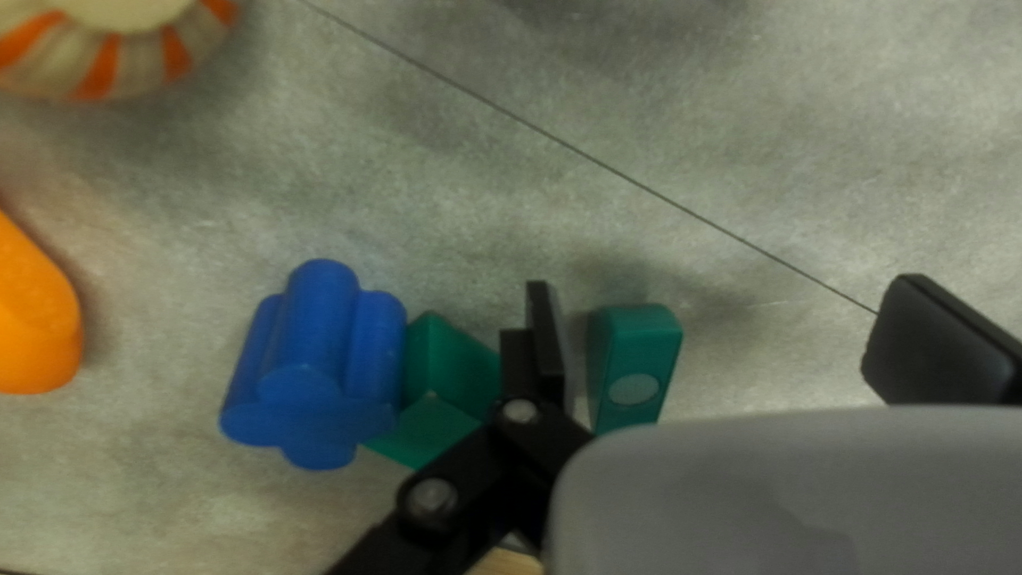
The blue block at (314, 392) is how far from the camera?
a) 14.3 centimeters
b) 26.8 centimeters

a) 14.3 centimeters

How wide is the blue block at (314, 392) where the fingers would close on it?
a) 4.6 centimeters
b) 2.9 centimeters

a) 4.6 centimeters

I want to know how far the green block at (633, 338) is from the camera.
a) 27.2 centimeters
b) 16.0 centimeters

b) 16.0 centimeters

